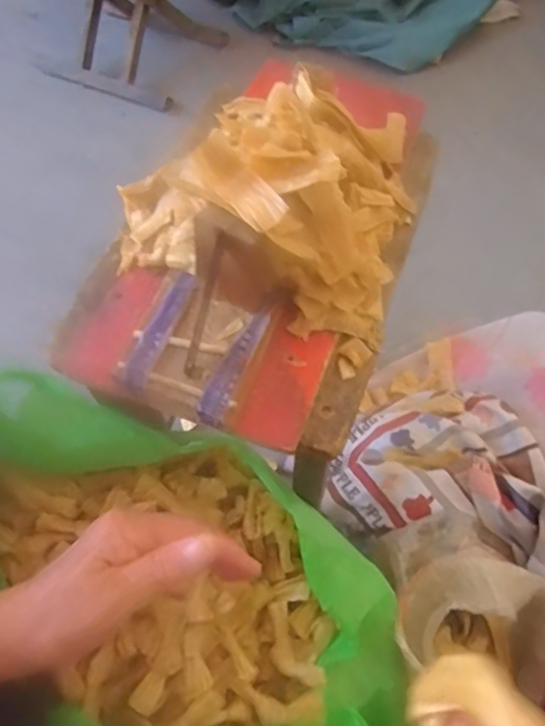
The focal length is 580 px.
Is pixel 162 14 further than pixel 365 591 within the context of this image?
Yes

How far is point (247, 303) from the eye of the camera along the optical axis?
0.417 metres

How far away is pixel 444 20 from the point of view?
4.229 ft

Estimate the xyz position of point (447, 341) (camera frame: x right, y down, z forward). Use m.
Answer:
(0.277, -0.034, 0.889)

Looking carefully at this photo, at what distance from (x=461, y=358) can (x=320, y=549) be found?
487mm

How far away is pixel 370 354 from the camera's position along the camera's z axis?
1.376 ft

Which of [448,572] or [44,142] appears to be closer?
[448,572]

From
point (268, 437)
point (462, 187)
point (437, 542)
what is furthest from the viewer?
point (462, 187)

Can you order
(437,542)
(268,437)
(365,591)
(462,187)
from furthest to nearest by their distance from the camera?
(462,187)
(437,542)
(365,591)
(268,437)

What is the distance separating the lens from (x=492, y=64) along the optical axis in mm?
1253

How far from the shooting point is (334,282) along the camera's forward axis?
0.392 meters

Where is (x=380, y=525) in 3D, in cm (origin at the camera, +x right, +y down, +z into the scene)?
(13.0, 19.2, 69.5)

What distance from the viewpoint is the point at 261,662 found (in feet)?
1.721

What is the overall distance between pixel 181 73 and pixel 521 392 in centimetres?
99.0

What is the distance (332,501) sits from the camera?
74.7 cm

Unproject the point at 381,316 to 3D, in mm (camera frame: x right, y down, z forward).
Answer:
(83, -35, 429)

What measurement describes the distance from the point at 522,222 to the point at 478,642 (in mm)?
767

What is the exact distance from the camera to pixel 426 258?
3.493ft

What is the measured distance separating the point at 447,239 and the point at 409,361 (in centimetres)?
32.9

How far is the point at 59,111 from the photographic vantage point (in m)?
1.203

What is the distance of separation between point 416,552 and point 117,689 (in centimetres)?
31.8

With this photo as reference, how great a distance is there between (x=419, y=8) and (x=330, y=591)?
135.0 centimetres

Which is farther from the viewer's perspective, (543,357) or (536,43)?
(536,43)
